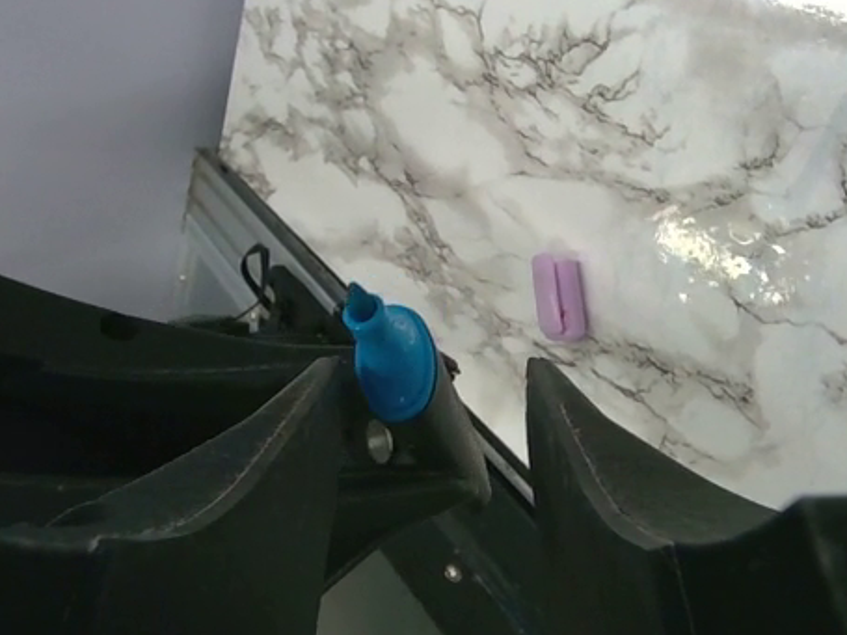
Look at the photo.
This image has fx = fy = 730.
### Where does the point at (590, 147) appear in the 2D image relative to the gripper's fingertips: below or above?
Above.

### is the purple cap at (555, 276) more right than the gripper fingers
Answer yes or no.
Yes.

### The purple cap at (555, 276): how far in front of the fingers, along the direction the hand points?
About 15.7 cm.

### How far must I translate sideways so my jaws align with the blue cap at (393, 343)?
Left 0.8 cm.

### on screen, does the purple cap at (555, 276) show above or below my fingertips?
Above.

